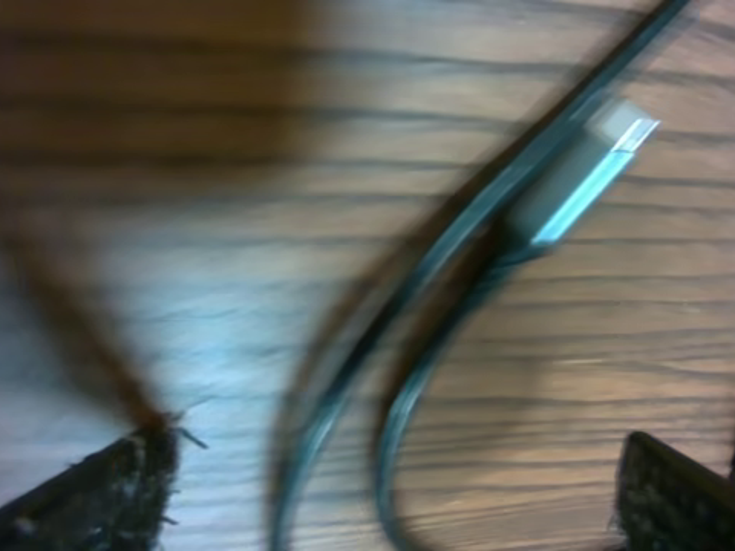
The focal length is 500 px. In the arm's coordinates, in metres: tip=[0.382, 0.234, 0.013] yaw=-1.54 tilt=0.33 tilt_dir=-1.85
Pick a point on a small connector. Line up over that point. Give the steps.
Small connector: at (570, 185)
Spot straight below the gripper: (376, 395)
Error right in the picture: about 0.034 m
Error up in the picture: about 0.047 m
Picture right, in the arm's axes = (cos(yaw), sin(yaw)) = (cos(-1.54), sin(-1.54)) = (0.031, -1.000)
Picture up, in the arm's axes = (-sin(yaw), cos(yaw)) = (1.000, 0.031)
Move = error right * picture right + error up * picture up = 0.034 * (0.031, -1.000) + 0.047 * (1.000, 0.031) = (0.048, -0.033) m
New position = tip + move = (0.382, 0.234) + (0.048, -0.033) = (0.430, 0.201) m
Length of the move = sqrt(0.048^2 + (-0.033)^2) = 0.058 m
Lined up to begin with (within 0.02 m)? 0.058 >= 0.02, so no
